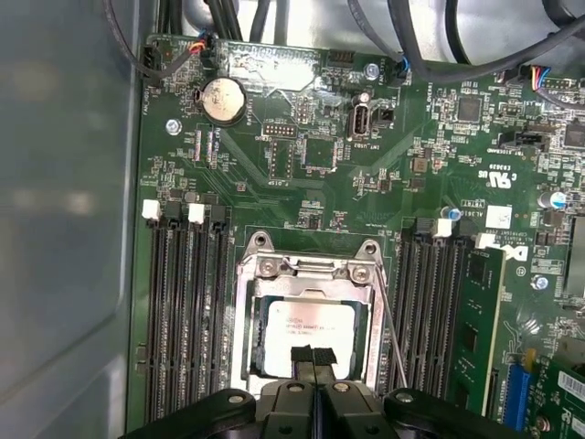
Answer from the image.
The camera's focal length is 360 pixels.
What's the distance from my viewpoint to the cpu? Use centimetres. Digits only.
18.1
Depth estimate for the socket seen at (243,329), please. Use centimetres. Digits only.
18.6
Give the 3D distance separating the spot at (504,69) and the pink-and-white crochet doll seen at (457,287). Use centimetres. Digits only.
not in this picture
Say whether the spot at (581,286) is located less than 10 cm from the camera that shot this. Return a boolean.
false
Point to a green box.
not found
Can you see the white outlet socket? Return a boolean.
false
